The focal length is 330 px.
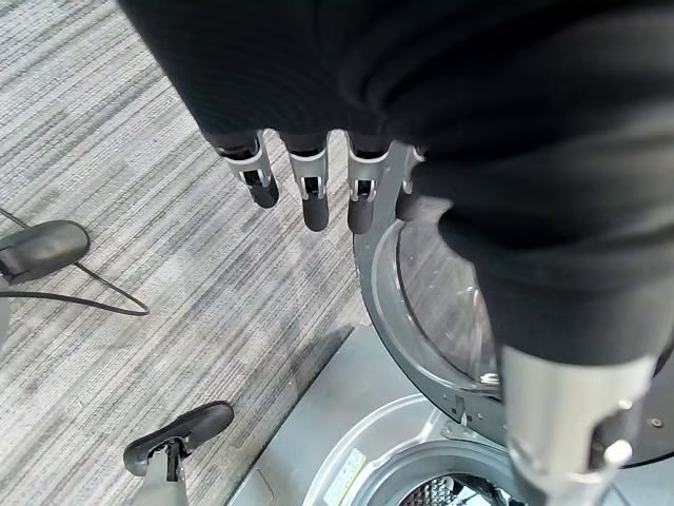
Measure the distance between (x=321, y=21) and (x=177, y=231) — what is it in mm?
592

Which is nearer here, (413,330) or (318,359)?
(413,330)

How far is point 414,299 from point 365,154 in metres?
0.33

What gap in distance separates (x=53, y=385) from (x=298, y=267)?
44.2cm

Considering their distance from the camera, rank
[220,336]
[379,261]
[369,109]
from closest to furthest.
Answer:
1. [369,109]
2. [379,261]
3. [220,336]

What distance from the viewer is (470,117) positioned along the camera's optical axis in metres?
0.06

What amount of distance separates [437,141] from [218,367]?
2.140ft

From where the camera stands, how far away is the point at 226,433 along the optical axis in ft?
2.12

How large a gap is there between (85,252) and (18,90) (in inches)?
9.39

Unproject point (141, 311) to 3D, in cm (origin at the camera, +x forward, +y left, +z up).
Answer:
(55.8, 34.6, -6.9)

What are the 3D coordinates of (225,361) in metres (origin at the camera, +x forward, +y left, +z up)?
(0.631, 0.229, -0.173)

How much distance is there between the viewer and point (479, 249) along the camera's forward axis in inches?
2.61

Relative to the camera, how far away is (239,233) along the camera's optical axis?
62.6 centimetres

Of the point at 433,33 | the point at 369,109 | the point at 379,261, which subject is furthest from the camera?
the point at 379,261

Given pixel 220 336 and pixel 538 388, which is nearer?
pixel 538 388

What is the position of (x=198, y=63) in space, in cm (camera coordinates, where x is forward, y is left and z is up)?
(7.1, 3.2, 4.5)

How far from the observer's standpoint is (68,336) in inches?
20.16

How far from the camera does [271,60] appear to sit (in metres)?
0.07

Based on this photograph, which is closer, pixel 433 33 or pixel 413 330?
pixel 433 33

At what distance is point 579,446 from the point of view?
7.7 cm

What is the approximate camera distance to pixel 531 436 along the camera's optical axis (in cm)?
8.3

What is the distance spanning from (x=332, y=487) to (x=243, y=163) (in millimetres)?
515

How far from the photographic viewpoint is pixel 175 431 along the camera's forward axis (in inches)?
22.45
